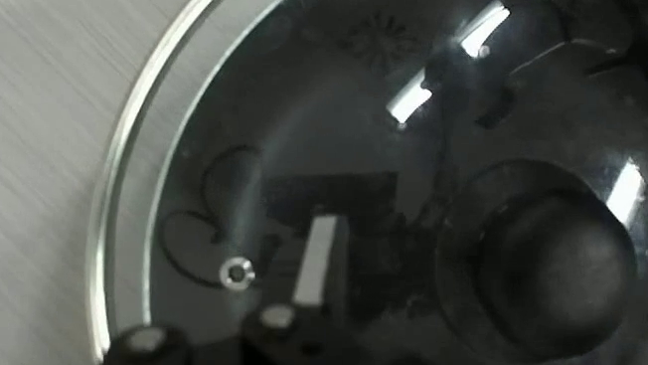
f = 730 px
Need depth of point (96,11) from the camera.
=> 35.7 cm
depth of point (418,106)
=> 22.8 cm
Please report the distance between the lens and point (6,319).
=> 34.9 cm
Along the viewing direction, how far away is point (213,200)?
=> 22.5 cm
At what distance from the camera does point (388,124) appear?
=> 22.7 cm
Between point (300,77) and point (96,11), what's the distance?
=> 16.9 cm
